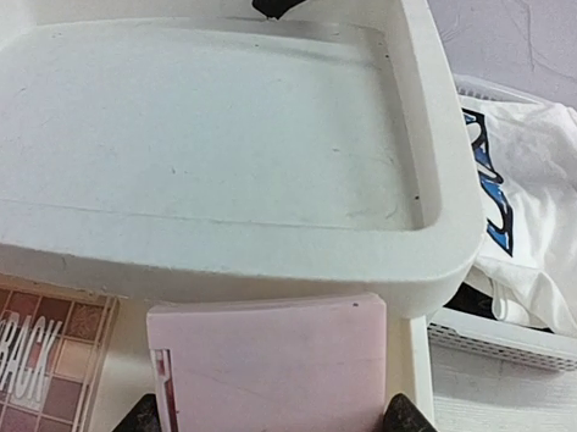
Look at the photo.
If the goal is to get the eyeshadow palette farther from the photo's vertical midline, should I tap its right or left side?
Right
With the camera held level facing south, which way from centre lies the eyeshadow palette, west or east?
East
